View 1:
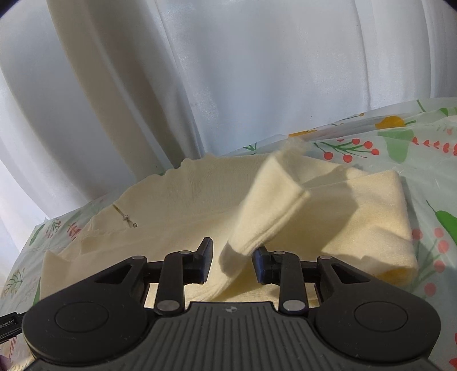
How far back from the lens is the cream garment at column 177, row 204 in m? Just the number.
0.276
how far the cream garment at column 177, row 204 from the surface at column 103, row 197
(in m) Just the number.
0.220
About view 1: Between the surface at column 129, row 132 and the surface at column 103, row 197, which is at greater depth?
surface at column 103, row 197
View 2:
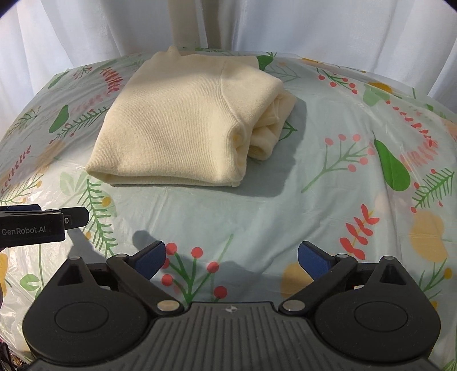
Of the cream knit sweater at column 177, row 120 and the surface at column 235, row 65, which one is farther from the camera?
surface at column 235, row 65
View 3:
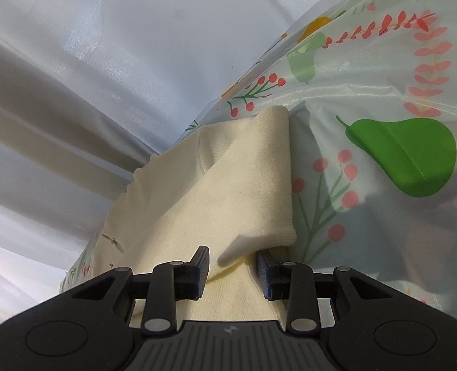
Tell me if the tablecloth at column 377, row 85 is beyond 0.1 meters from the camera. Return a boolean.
True
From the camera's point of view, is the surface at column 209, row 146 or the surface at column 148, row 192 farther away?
surface at column 148, row 192
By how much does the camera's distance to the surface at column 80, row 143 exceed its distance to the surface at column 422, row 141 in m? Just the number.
0.273
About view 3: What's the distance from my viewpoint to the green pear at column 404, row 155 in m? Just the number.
0.128
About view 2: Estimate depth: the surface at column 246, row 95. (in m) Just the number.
0.230
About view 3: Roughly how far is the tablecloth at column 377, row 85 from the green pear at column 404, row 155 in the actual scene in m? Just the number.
0.068
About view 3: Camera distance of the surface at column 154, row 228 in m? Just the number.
0.294
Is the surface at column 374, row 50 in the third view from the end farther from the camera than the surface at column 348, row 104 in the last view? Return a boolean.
True
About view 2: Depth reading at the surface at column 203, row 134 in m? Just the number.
0.220
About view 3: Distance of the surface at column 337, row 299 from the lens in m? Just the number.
0.074
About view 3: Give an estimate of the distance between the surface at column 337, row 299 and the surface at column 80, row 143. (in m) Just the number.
0.460
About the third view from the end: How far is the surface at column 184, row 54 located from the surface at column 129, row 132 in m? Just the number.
0.160
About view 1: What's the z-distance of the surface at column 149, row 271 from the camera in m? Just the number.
0.084
